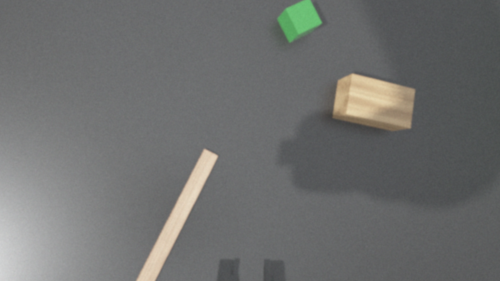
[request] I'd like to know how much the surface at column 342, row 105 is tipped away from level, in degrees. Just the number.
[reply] 90
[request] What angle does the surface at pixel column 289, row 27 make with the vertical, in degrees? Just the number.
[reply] 0
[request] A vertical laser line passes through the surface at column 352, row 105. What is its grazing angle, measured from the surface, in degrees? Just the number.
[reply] 89
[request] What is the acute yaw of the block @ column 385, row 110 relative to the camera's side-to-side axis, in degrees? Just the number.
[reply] 10
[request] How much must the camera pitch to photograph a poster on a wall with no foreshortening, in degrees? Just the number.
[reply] 76
